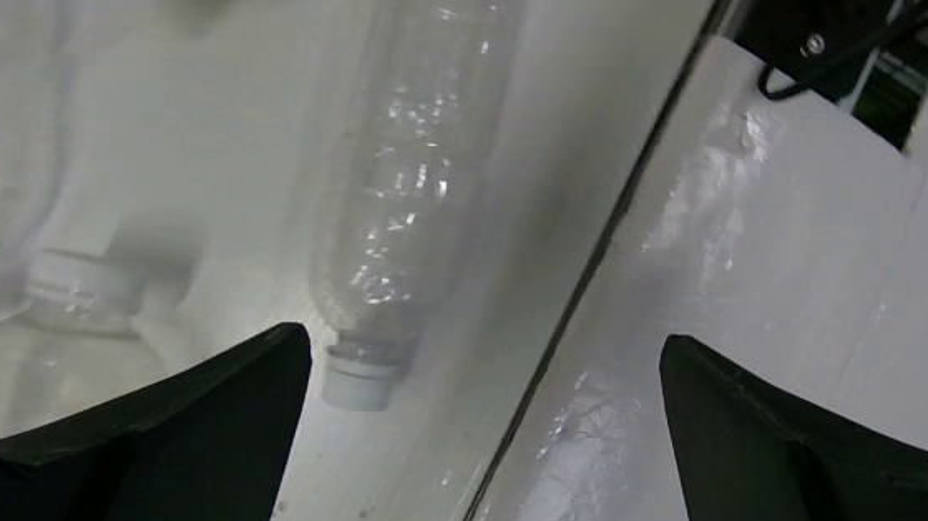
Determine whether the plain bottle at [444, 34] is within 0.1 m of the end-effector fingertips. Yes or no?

no

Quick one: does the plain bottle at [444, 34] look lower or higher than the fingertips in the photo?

higher

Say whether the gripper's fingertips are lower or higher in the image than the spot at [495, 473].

higher

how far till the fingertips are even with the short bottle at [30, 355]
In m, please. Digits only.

0.072

